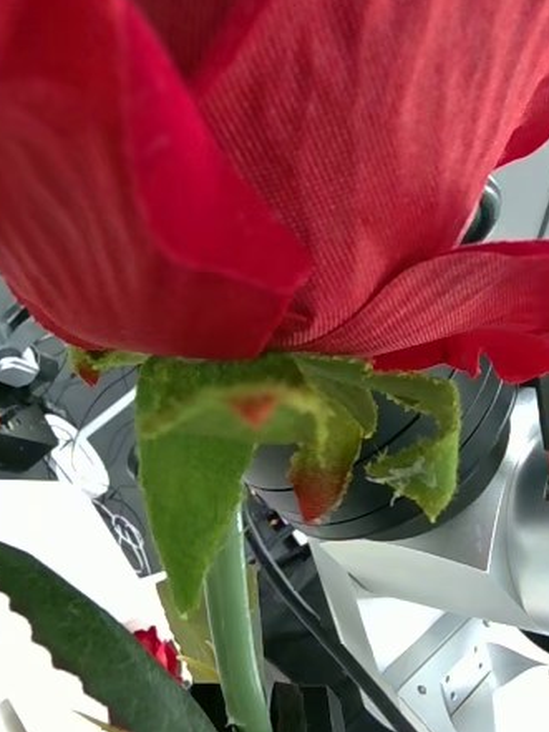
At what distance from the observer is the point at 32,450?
2.416 m

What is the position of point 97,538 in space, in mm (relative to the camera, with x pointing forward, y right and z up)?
(964, -266, -259)

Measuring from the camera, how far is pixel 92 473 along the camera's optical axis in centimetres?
297.0

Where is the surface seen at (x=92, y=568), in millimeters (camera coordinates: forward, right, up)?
(887, -252, -280)

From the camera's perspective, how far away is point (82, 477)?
9.355 ft

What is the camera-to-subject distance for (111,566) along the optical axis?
944 mm

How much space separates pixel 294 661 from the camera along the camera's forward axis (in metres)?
1.891

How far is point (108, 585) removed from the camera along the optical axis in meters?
0.900

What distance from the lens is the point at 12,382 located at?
233.0cm

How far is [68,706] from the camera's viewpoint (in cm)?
63.6

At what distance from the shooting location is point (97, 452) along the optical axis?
3.282 meters
